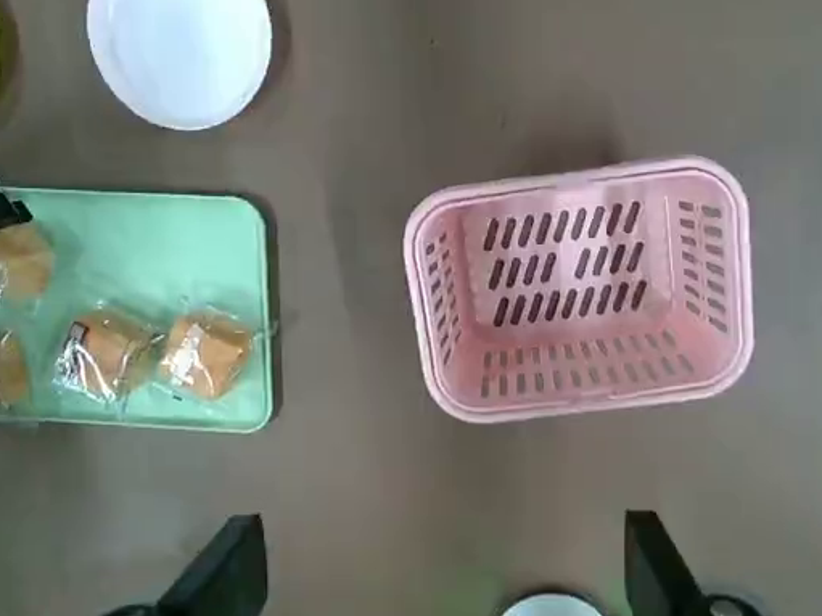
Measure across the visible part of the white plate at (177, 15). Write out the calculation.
True size ≈ 18.6 cm
Edges: (87, 29), (271, 29)
Size in pixels = 271 − 87 = 184 px
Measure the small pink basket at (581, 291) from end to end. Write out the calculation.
True size ≈ 27.5 cm
Edges: (416, 311), (750, 271)
Size in pixels = √((750 − 416)² + (311 − 271)²) = 336 px
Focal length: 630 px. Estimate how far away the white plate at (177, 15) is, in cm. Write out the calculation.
Depth = focal length × true size / size in pixels = 630 × 18.6 / 184 = 63.7 cm
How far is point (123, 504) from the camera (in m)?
0.747
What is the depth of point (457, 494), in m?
0.721
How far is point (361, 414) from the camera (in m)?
0.706
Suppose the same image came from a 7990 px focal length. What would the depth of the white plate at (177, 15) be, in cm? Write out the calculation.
Depth = focal length × true size / size in pixels = 7990 × 18.6 / 184 = 807.7 cm
